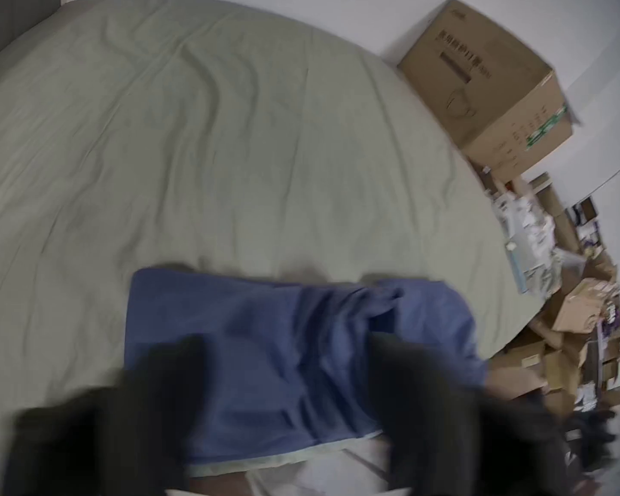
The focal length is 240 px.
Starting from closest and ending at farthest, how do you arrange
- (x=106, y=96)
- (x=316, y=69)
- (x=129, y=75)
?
(x=106, y=96), (x=129, y=75), (x=316, y=69)

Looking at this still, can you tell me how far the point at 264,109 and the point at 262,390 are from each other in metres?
0.366

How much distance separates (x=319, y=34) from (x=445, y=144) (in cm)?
59.1

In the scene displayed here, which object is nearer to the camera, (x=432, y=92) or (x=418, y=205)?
(x=418, y=205)

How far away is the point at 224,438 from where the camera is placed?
0.158 meters

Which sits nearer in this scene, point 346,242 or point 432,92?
point 346,242

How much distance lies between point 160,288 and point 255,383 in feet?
0.362

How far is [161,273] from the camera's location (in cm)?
17.9

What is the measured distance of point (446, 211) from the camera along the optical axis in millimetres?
460

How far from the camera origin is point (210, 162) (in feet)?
0.826

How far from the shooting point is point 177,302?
0.177 m

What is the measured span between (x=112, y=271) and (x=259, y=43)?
0.586 metres

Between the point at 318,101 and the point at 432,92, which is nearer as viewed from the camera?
the point at 318,101

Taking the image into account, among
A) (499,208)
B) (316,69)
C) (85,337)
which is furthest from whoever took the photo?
(499,208)

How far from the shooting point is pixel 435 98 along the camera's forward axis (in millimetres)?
792

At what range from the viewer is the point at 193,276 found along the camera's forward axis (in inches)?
7.47

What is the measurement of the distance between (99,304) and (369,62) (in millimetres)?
1026

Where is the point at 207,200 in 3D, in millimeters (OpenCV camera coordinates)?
(-104, -48, 232)

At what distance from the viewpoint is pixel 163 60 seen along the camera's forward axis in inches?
11.18

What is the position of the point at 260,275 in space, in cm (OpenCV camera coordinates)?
(-4.7, 2.7, 22.8)

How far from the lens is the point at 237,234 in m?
0.233

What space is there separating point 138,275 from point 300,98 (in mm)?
387

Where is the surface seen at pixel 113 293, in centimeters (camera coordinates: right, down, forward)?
(-16.2, 4.1, 15.8)
